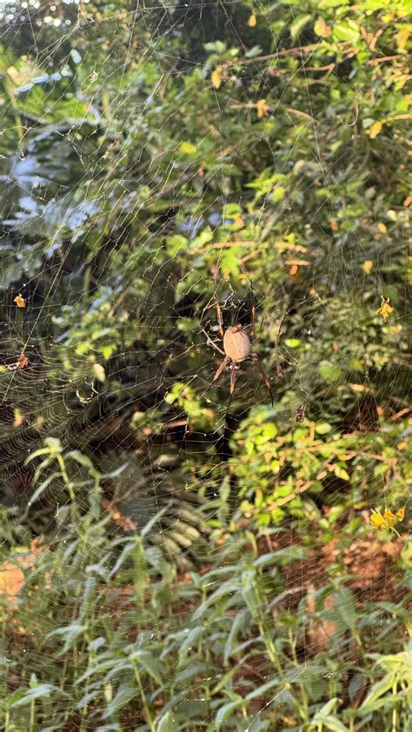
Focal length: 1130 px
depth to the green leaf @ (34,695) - 1.38 m
